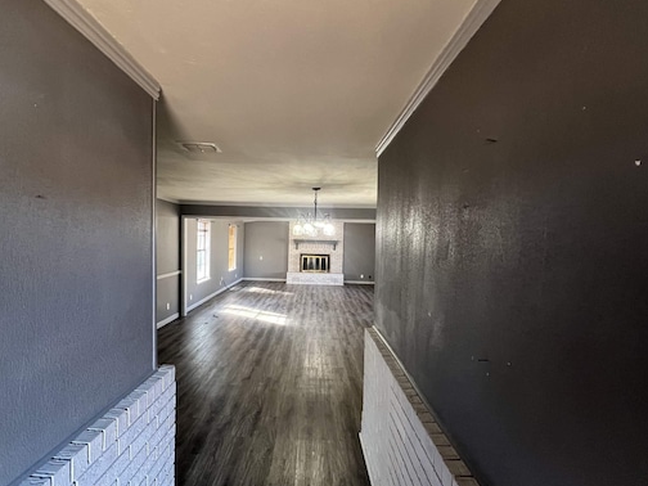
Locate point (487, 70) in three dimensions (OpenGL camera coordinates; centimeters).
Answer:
(46, 48, -113)

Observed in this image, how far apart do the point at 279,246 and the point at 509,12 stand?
13.8 meters

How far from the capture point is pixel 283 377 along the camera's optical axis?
15.6 ft

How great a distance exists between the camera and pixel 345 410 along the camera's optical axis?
12.7ft

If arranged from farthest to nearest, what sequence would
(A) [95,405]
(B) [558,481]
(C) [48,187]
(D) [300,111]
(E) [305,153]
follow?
1. (E) [305,153]
2. (D) [300,111]
3. (A) [95,405]
4. (C) [48,187]
5. (B) [558,481]

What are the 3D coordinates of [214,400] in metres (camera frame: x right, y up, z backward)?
(-1.17, -1.68, -3.99)

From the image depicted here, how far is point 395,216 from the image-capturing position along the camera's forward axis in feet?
7.77

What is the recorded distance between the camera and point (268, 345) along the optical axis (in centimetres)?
616

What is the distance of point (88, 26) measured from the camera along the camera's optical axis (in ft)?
4.01

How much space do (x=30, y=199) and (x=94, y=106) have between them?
47 centimetres

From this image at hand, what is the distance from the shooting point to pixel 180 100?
197 centimetres

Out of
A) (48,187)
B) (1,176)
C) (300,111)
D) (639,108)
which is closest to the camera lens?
(639,108)

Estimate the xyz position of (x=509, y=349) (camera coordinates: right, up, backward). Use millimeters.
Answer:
(447, -258, -949)

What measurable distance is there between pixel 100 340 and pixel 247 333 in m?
5.67

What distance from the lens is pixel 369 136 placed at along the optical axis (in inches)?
104

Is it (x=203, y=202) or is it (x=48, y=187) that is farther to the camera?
(x=203, y=202)

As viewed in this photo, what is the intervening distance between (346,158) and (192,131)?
4.32 ft

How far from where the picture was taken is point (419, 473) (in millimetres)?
1491

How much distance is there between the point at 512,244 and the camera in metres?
0.96

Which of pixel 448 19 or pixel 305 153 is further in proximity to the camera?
pixel 305 153

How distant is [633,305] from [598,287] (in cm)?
8

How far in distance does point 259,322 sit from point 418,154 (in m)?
6.55

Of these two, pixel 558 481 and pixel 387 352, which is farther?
pixel 387 352
